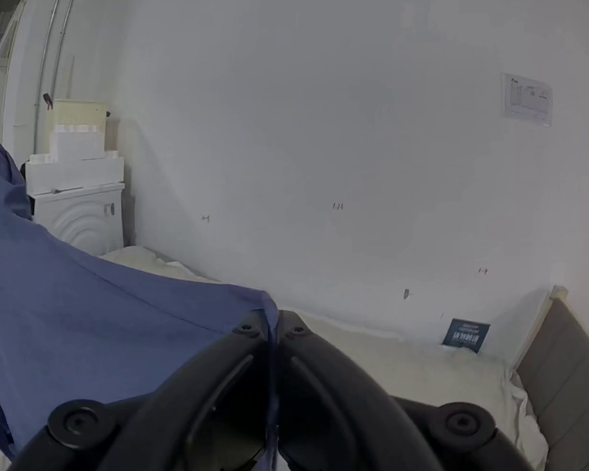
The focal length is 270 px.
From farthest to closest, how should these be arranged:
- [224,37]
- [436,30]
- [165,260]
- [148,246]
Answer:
[148,246] → [165,260] → [224,37] → [436,30]

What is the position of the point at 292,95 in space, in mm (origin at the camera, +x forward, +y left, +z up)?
(984, 3, 558)

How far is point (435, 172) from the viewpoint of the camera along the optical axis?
0.86 meters

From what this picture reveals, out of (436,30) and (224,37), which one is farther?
(224,37)

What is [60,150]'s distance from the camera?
0.97 metres

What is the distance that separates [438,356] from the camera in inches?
34.56

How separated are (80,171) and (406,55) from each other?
1632mm

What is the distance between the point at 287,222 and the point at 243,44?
0.84m

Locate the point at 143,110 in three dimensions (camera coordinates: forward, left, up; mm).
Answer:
(1335, 906, 729)

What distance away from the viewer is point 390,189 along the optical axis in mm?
939

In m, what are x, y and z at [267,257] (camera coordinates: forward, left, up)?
(1.211, 0.122, -0.102)

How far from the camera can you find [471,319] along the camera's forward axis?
0.92 metres

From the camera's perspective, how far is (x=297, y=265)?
116.0cm

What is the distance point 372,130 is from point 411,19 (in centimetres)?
47.2

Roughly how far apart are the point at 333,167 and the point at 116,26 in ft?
6.47

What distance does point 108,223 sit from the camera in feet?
4.40

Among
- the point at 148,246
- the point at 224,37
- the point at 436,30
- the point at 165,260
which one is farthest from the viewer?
the point at 148,246

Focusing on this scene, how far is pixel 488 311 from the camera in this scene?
890 millimetres

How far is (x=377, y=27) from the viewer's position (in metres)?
0.78

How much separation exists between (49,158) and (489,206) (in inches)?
76.52

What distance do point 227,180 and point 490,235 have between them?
112.6 cm

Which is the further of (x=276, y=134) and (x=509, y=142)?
(x=276, y=134)

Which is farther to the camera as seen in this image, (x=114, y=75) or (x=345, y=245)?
(x=114, y=75)
